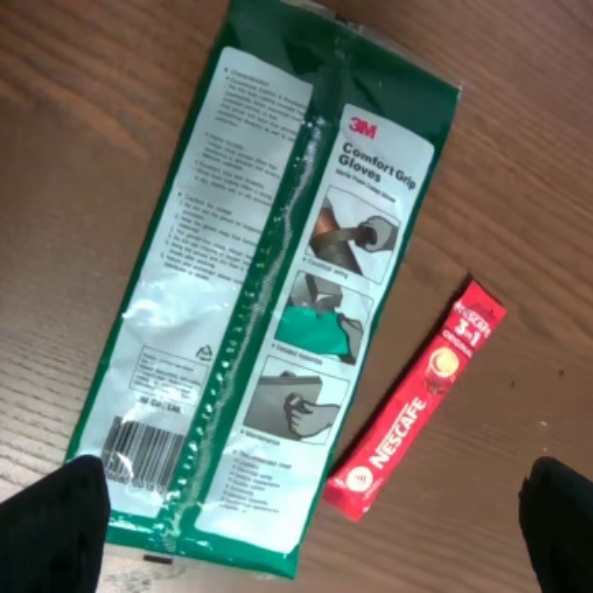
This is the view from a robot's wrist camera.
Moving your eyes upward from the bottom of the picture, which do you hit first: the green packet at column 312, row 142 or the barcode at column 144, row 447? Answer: the barcode
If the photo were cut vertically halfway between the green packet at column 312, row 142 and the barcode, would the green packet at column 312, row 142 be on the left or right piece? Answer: right
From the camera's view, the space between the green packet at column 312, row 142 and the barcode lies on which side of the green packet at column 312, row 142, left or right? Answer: left
